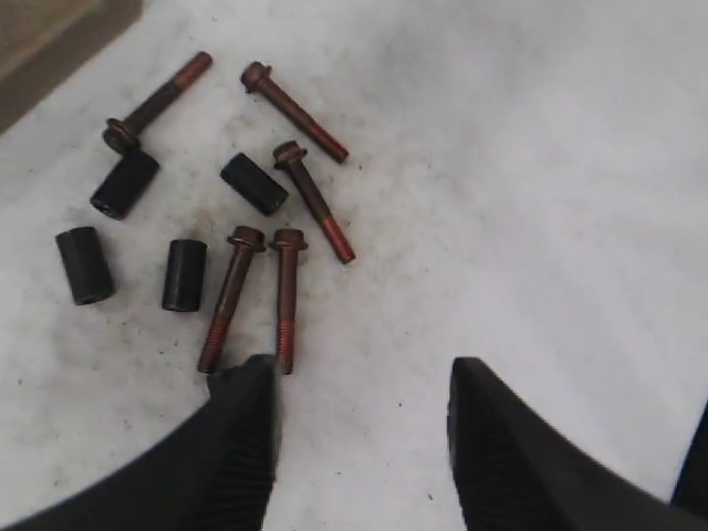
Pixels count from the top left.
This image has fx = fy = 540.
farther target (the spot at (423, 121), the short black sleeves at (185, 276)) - the spot at (423, 121)
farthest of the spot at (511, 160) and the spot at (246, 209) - the spot at (511, 160)
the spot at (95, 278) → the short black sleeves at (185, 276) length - 0.039 m
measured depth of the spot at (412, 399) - 0.292 m
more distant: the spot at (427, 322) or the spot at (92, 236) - the spot at (427, 322)
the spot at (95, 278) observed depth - 0.254 m
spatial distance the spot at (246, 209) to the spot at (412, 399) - 0.136 m
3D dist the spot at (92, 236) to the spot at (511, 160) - 0.247 m
